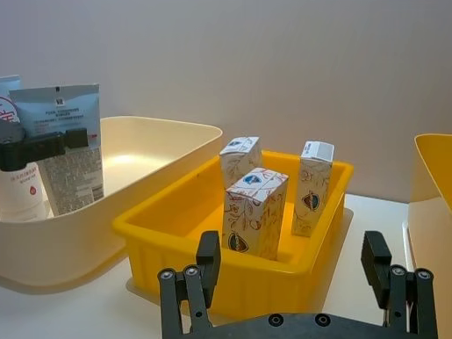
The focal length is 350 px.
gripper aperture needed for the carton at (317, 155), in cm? ~3.2 cm.
